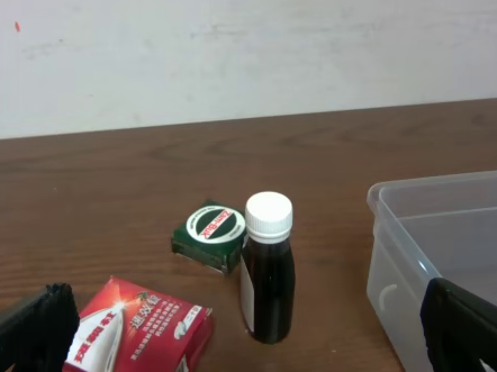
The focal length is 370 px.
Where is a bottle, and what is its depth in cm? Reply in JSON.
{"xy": [265, 261], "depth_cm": 23.4}
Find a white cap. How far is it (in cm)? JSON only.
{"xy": [268, 210], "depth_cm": 22.5}
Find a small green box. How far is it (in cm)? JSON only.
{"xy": [208, 237], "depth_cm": 33.5}
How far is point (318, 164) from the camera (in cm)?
49.1
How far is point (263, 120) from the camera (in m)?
0.623
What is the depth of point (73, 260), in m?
0.351
